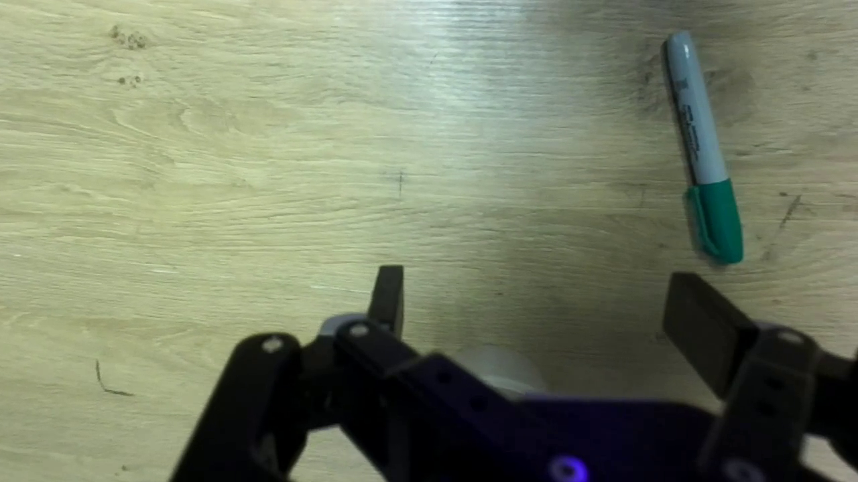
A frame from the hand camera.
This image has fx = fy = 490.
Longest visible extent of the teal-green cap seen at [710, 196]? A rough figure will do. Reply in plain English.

Maybe 49 millimeters.

